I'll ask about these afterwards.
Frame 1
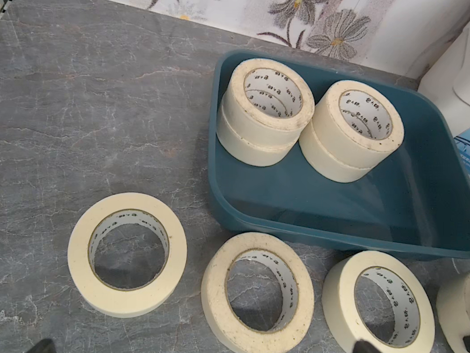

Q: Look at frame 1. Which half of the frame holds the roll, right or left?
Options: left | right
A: left
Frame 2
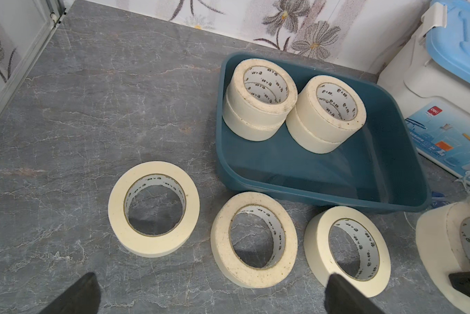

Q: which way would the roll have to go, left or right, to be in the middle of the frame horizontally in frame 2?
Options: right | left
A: right
